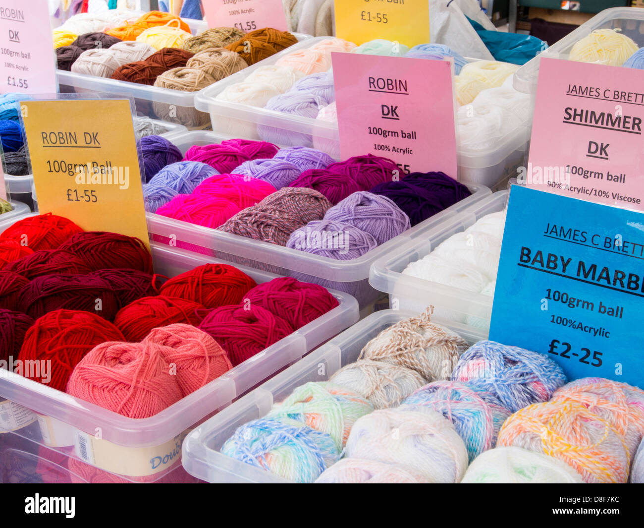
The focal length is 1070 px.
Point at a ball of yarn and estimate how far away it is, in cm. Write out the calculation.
Location: (570, 440)
Opposite edges: (510, 416), (629, 461)
Apparent size = sqrt((629 - 510)^2 + (461 - 416)^2) = 127 px
Actual size: about 12.6 cm
Depth = focal length * actual size / apparent size = 1070 * 12.6 / 127 = 106.2 cm
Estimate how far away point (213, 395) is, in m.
1.206
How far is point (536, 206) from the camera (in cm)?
116.7
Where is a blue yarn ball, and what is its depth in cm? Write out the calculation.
Location: (283, 448)
Opposite edges: (228, 439), (339, 458)
Apparent size = sqrt((339 - 228)^2 + (458 - 439)^2) = 113 px
Actual size: about 11.6 cm
Depth = focal length * actual size / apparent size = 1070 * 11.6 / 113 = 109.8 cm
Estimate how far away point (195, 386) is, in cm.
122.4
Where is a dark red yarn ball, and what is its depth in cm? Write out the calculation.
Location: (68, 296)
Opposite edges: (19, 294), (116, 297)
Apparent size = sqrt((116 - 19)^2 + (297 - 294)^2) = 97 px
Actual size: about 12.4 cm
Depth = focal length * actual size / apparent size = 1070 * 12.4 / 97 = 136.8 cm
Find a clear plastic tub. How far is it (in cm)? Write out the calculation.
Location: (284, 255)
Opposite edges: (147, 223), (487, 195)
Apparent size = sqrt((487 - 147)^2 + (223 - 195)^2) = 341 px
Actual size: about 48.4 cm
Depth = focal length * actual size / apparent size = 1070 * 48.4 / 341 = 151.9 cm
